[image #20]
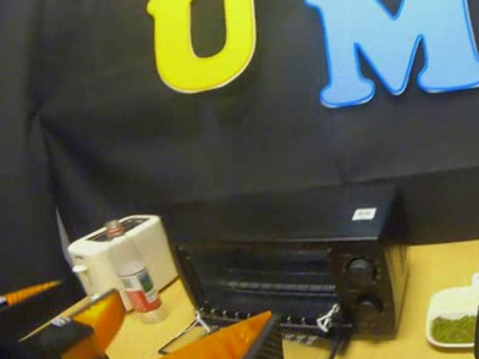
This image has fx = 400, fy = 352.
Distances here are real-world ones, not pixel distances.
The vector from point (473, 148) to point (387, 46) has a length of two hundred seventy-four millimetres.
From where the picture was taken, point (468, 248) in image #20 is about six hundred forty-seven millimetres away.
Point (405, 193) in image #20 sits six hundred ninety-seven millimetres from the camera.
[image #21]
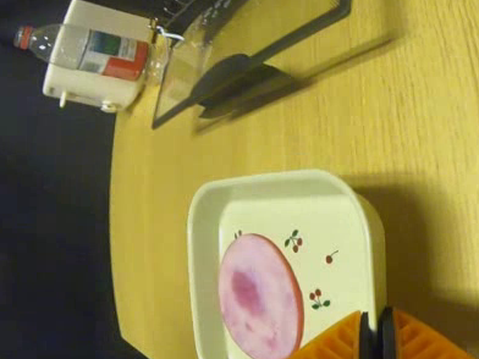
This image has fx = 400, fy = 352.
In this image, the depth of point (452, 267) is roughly one hundred fifty-three millimetres.
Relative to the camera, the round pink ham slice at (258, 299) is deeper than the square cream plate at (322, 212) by twenty-nine millimetres.
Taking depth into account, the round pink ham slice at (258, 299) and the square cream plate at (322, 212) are seventy-one millimetres apart.
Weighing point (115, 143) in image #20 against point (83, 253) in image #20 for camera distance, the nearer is point (83, 253) in image #20.
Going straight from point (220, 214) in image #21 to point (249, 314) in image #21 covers seventy-two millimetres.
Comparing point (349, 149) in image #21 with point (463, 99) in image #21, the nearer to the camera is point (463, 99) in image #21.
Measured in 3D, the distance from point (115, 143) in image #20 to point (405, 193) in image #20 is seven hundred fifty-two millimetres.
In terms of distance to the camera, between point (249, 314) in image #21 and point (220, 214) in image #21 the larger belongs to point (220, 214) in image #21.
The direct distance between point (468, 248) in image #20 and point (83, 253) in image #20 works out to seven hundred forty-eight millimetres.
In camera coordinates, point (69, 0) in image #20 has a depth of one thousand eighty-three millimetres.
